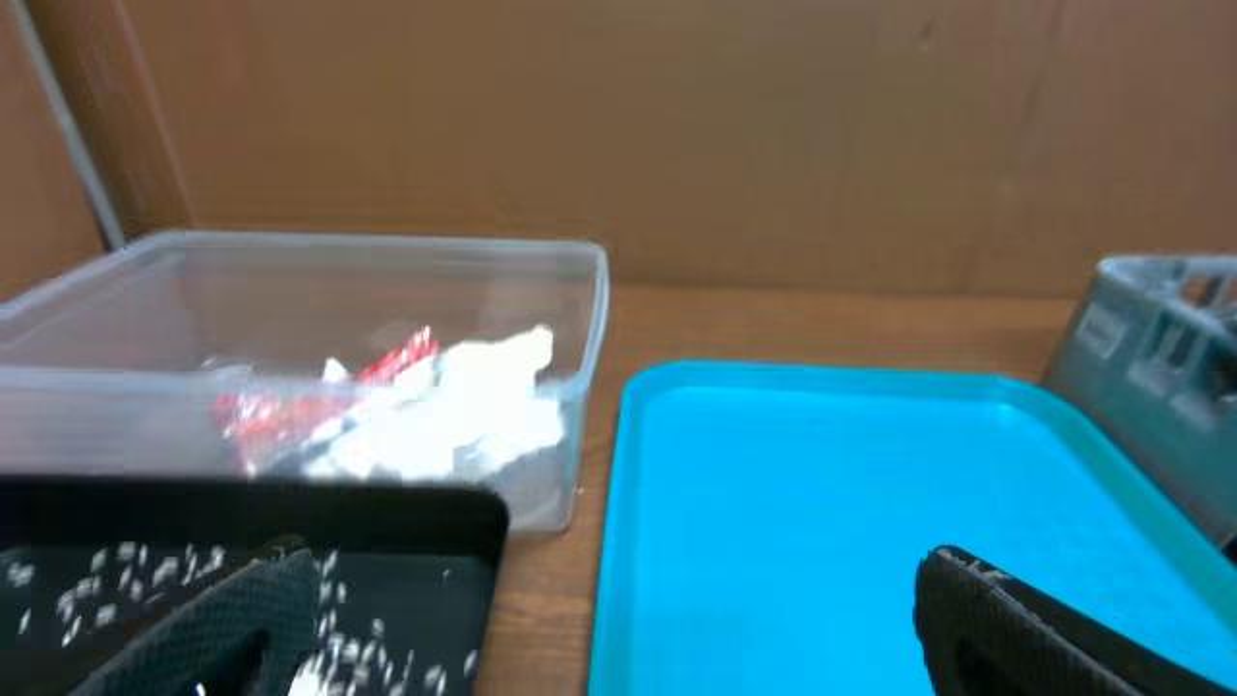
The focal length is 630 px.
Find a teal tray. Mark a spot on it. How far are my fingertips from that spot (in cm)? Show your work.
Where the fingertips would meet: at (614, 572), depth ≈ 9.5 cm
Teal tray: at (801, 474), depth ≈ 37.3 cm
Forward = object depth - fingertip depth = 37.3 - 9.5 = 27.8 cm
Right of the fingertips ≈ 10.8 cm
Down from the fingertips ≈ 4.0 cm
Total distance = √(forward² + right² + down²) = √(27.8² + 10.8² + 4.0²) = 30.1 cm
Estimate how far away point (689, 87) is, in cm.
53.3
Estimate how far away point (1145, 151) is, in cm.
53.7
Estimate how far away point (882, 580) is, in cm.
30.5
